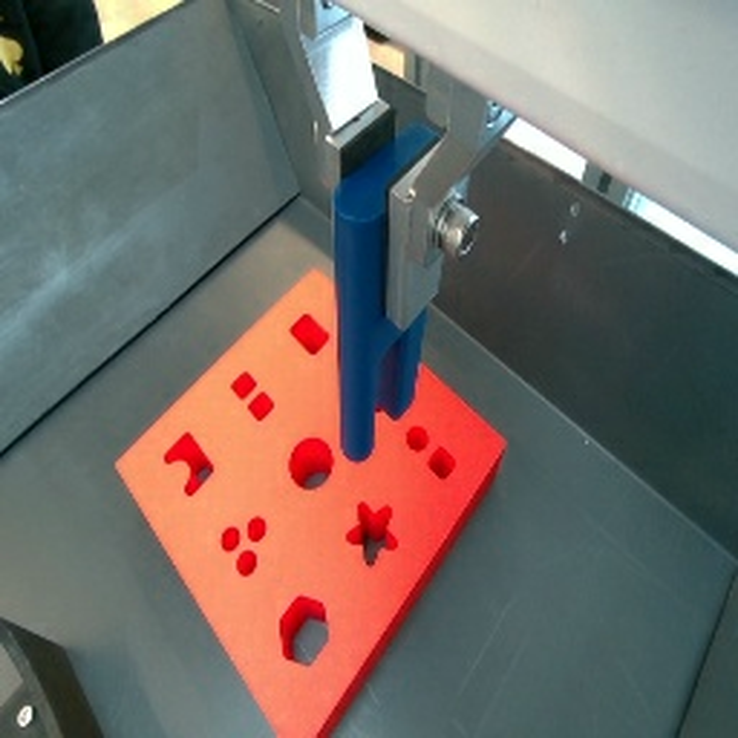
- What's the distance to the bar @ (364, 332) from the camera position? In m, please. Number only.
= 0.143
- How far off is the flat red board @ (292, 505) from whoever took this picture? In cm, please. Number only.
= 34.7
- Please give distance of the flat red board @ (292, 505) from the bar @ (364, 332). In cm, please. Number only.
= 22.9
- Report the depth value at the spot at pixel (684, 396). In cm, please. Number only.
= 34.9
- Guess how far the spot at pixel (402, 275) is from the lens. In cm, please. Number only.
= 12.5
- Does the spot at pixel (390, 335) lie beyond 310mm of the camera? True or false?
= false
